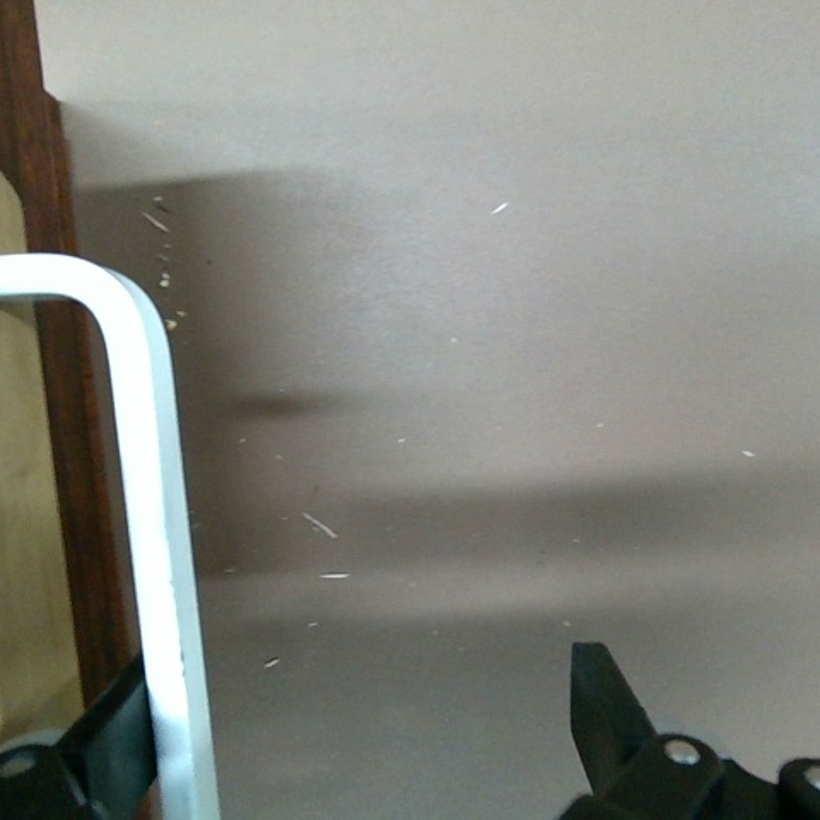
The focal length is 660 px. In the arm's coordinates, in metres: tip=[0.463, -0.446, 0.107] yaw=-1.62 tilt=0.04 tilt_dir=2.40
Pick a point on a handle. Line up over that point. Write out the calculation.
Handle: pixel (159, 547)
Where the gripper would land: (403, 532)
Gap right in the image ≈ -0.039 m
Gap up in the image ≈ 0.042 m, ignoring height (the point only appears below the landing spot because of the viewpoint)
Image right, in the arm's axes = (cos(yaw), sin(yaw)) = (cos(-1.62), sin(-1.62)) = (-0.049, -0.999)
Image up, in the arm's axes = (-sin(yaw), cos(yaw)) = (0.999, -0.049)
Move = gap right * image right + gap up * image up = -0.039 * (-0.049, -0.999) + 0.042 * (0.999, -0.049) = (0.044, 0.037) m
New position = tip + move = (0.463, -0.446) + (0.044, 0.037) = (0.507, -0.409) m
Length of the move = sqrt(0.044^2 + 0.037^2) = 0.057 m
Lined up already (within 0.02 m)? 0.057 >= 0.02, so no
